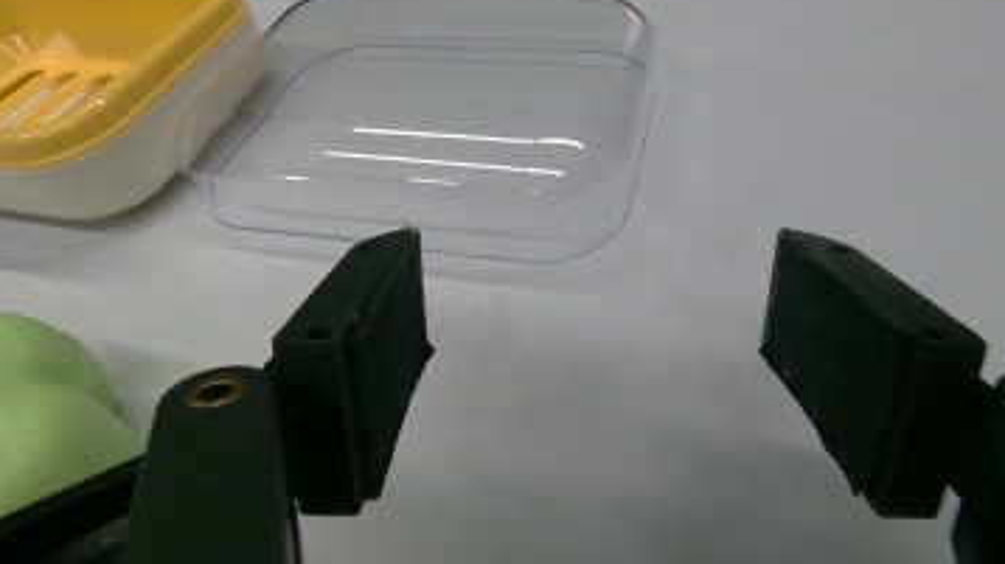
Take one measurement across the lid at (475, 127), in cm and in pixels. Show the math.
True span: about 13.7 cm
Endpoints: (223, 127), (644, 127)
Apparent span = 644 - 223 = 421 px
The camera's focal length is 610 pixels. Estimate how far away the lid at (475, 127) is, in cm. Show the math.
Distance = focal length * true span / apparent span = 610 * 13.7 / 421 = 19.9 cm
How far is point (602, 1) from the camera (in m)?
0.23
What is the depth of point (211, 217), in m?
0.18
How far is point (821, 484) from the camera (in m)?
0.11
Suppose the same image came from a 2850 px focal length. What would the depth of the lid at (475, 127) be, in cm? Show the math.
Distance = focal length * true span / apparent span = 2850 * 13.7 / 421 = 92.7 cm
